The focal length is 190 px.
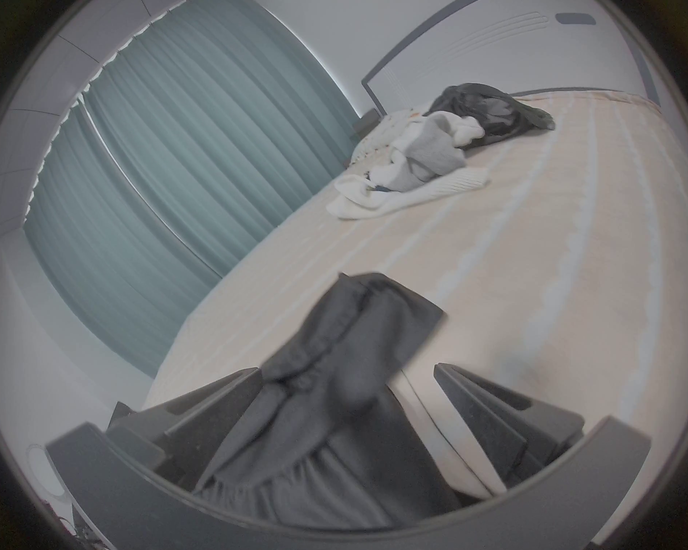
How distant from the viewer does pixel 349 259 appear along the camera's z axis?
0.877ft

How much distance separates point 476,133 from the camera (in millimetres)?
237

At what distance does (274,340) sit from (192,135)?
1610mm

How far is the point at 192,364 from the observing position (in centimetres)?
37.8

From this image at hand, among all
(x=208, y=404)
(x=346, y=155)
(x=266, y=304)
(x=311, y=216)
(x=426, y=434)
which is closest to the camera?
(x=208, y=404)

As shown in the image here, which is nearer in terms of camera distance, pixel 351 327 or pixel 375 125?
pixel 351 327

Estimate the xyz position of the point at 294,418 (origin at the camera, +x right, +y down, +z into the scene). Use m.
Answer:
(-0.038, 0.111, 0.121)

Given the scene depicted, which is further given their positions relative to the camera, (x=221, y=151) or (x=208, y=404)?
(x=221, y=151)

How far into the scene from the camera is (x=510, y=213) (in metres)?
0.146

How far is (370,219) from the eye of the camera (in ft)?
1.065

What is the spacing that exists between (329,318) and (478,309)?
0.123 m

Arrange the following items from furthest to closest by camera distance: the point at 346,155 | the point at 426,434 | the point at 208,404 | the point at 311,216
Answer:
the point at 346,155
the point at 311,216
the point at 426,434
the point at 208,404

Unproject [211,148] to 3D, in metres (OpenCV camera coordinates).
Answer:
(-0.942, -0.902, 1.002)

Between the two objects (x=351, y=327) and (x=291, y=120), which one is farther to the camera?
(x=291, y=120)

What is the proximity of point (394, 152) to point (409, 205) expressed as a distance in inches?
4.29

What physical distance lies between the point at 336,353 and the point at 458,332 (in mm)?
92

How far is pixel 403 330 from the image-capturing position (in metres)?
0.124

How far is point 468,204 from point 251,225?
4.751ft

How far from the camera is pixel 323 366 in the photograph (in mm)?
143

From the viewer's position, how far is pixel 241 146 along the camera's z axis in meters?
1.081

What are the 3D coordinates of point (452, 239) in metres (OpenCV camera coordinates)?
(0.111, -0.036, 0.175)

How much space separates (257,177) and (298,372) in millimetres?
1457

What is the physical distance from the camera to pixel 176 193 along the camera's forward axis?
1017 millimetres
